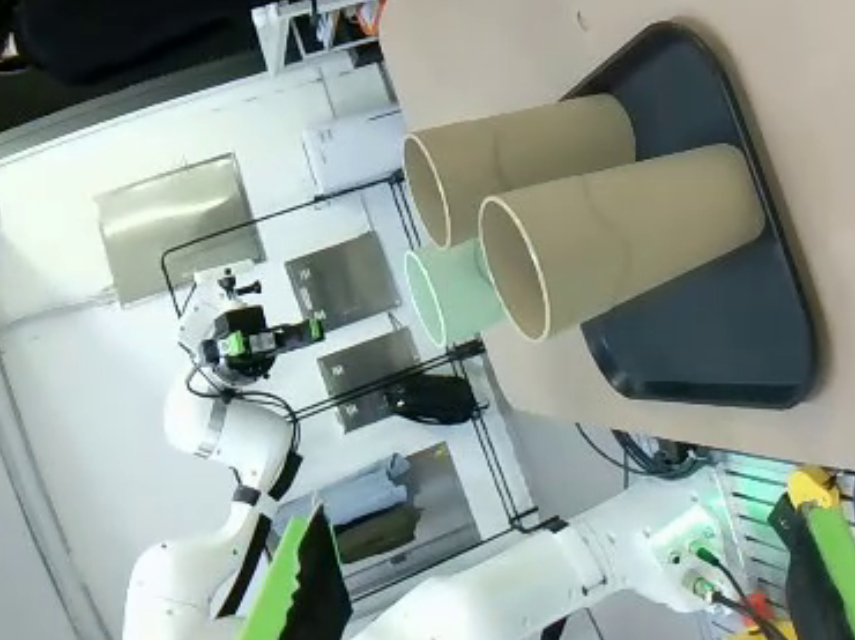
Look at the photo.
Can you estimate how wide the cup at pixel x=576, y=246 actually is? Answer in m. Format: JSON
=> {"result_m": 0.071}
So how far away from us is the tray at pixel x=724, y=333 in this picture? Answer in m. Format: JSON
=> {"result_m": 0.584}
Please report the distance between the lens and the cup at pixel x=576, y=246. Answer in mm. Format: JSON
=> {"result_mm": 436}
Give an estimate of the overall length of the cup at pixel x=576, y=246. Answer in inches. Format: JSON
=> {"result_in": 6.5}
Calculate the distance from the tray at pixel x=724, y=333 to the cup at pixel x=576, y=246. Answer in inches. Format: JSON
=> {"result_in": 7.5}
